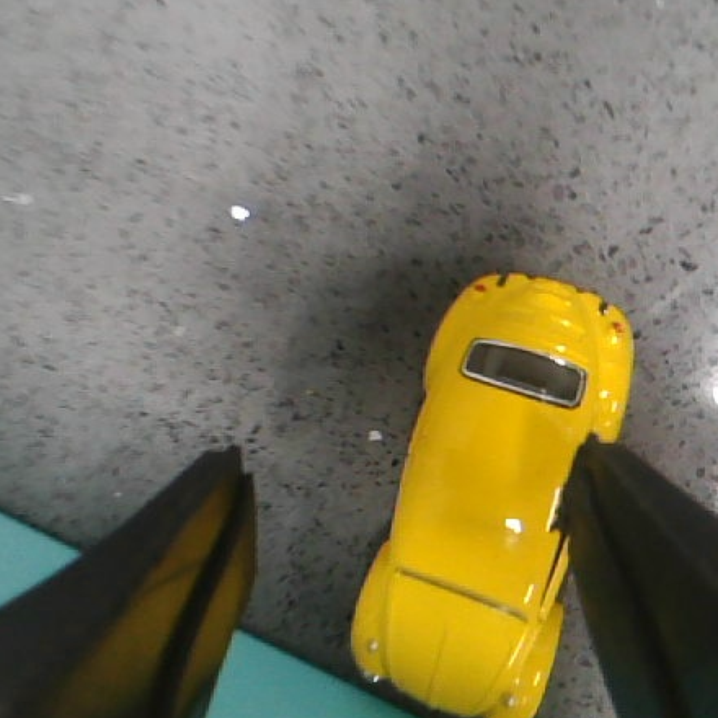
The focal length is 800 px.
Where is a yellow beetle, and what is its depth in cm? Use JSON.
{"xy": [529, 364], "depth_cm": 17.0}
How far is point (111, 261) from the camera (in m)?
0.231
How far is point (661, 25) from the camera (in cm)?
19.5
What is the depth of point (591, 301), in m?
0.179
